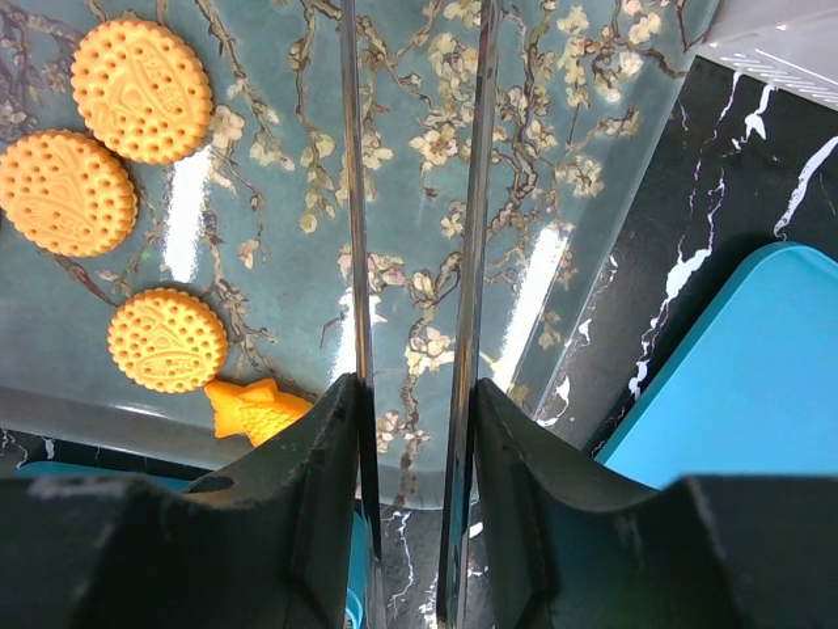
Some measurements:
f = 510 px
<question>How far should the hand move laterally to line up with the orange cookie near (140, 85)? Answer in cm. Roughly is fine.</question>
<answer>Close to 10 centimeters left.</answer>
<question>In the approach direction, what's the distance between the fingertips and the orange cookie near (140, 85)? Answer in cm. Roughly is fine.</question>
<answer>Estimated 10 centimeters.</answer>
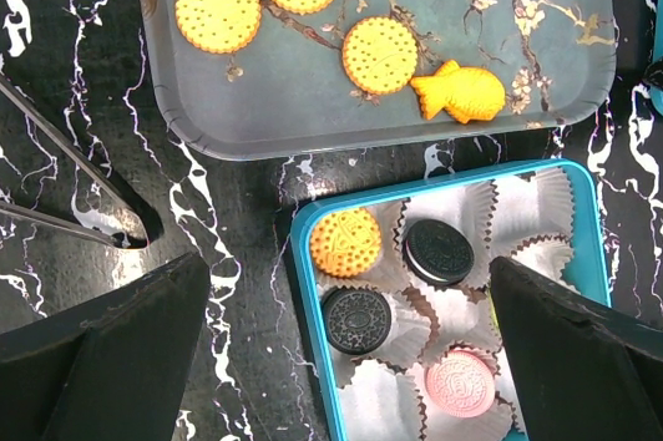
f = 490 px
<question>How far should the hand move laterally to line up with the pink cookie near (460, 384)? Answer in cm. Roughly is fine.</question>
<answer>Close to 7 centimeters right.</answer>
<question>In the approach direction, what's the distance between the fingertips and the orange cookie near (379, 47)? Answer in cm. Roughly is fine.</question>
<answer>Estimated 19 centimeters.</answer>
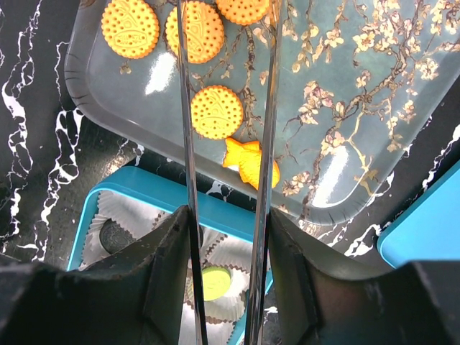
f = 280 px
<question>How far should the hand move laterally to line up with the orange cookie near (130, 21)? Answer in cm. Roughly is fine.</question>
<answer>Close to 8 centimeters left.</answer>
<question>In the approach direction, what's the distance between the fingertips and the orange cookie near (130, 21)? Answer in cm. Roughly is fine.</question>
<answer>Estimated 16 centimeters.</answer>
